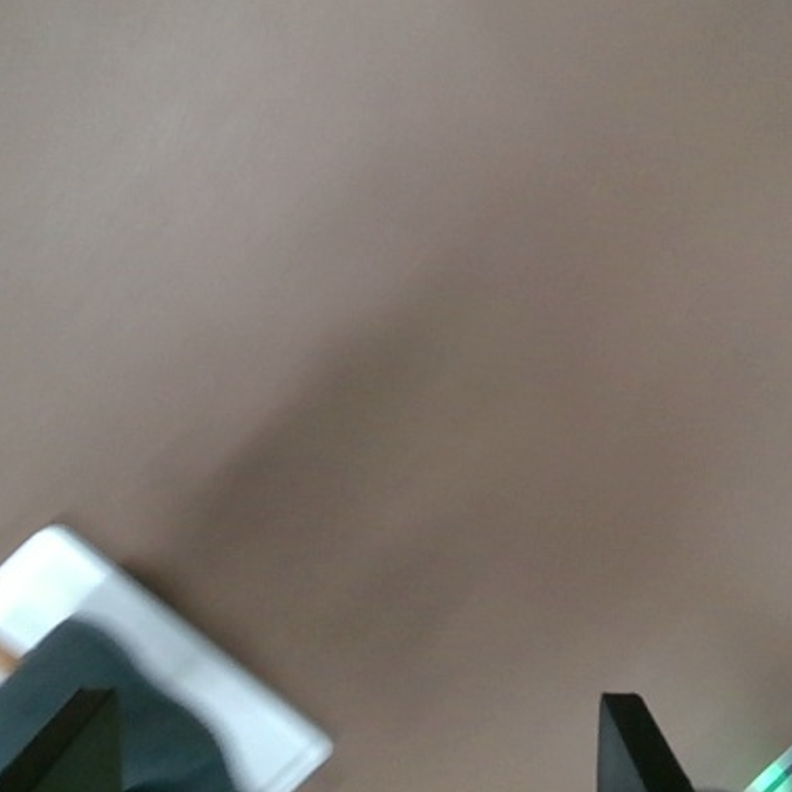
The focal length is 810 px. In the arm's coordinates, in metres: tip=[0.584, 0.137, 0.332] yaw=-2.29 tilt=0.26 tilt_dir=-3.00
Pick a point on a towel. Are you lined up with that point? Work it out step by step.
Towel: pixel (174, 776)
Spot straight below the gripper: (285, 366)
Offset right in the picture ≈ -0.053 m
Offset up in the picture ≈ -0.084 m
Picture right, in the arm's axes = (cos(yaw), sin(yaw)) = (cos(-2.29), sin(-2.29)) = (-0.659, -0.752)
Picture up, in the arm's axes = (-sin(yaw), cos(yaw)) = (0.752, -0.659)
Move = offset right · picture right + offset up · picture up = -0.053 · (-0.659, -0.752) + (-0.084) · (0.752, -0.659) = (-0.028, 0.095) m
Goal = tip + move = (0.584, 0.137) + (-0.028, 0.095) = (0.556, 0.232) m
Distance to move = √((-0.028)² + 0.095²) = 0.099 m
Lined up (within 0.02 m)? 0.099 ≥ 0.02, so no
